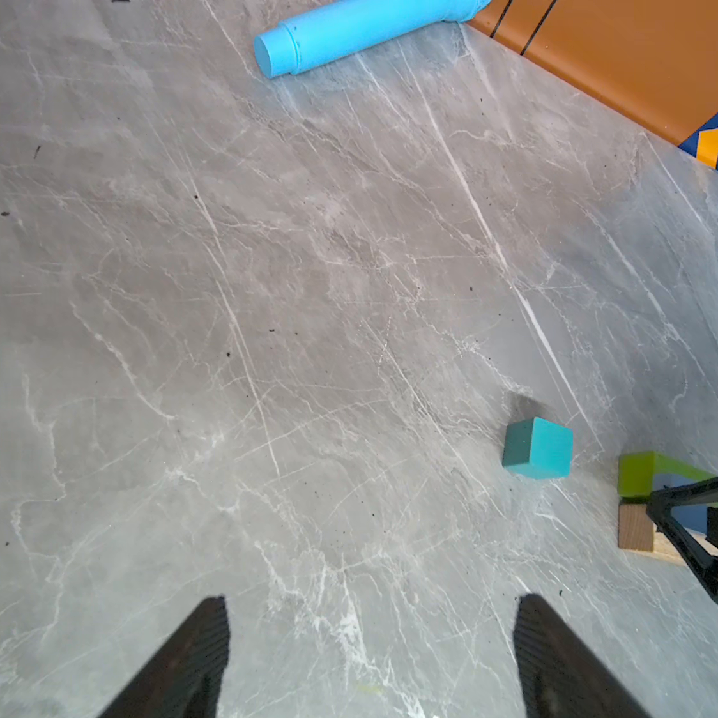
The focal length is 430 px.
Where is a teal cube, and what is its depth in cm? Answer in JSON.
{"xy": [536, 440], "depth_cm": 27.2}
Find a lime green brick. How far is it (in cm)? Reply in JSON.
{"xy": [638, 464], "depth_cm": 30.8}
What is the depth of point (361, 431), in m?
0.273
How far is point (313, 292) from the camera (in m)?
0.287
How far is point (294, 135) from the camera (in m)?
0.314
